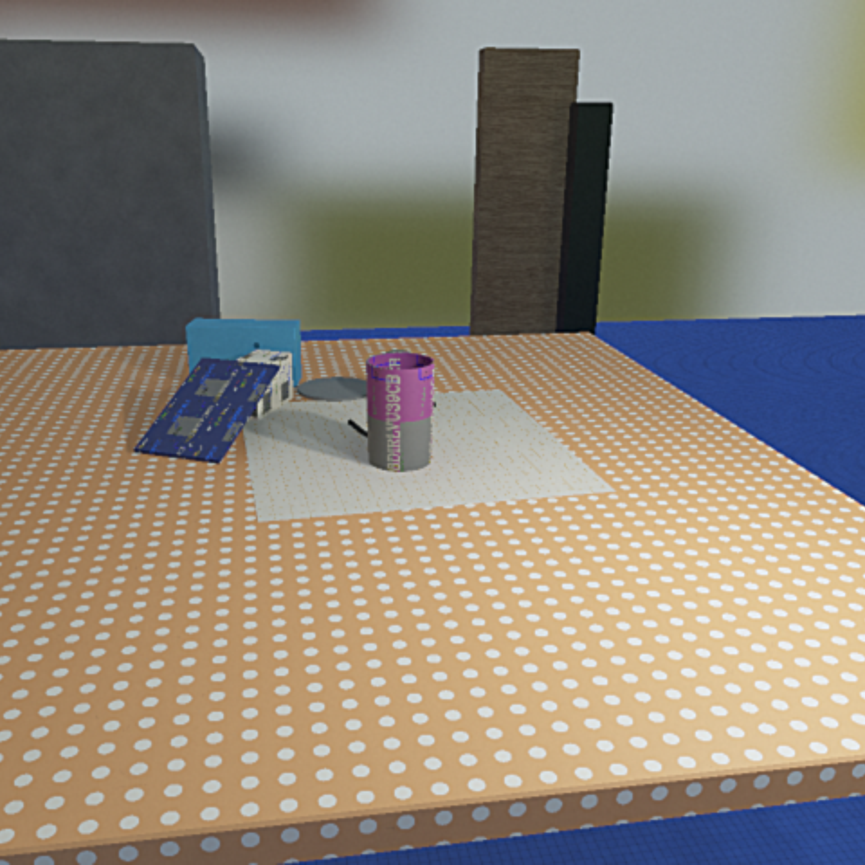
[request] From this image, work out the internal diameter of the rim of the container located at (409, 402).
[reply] 66 mm
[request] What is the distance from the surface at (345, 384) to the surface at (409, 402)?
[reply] 321 mm
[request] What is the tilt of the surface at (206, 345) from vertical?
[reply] 0 deg
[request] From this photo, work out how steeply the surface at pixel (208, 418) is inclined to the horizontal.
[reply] 23 deg
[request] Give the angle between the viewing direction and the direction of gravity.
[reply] 71 deg
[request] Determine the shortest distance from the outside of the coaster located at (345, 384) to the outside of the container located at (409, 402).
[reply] 186 mm
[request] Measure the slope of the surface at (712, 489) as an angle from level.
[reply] 0 deg
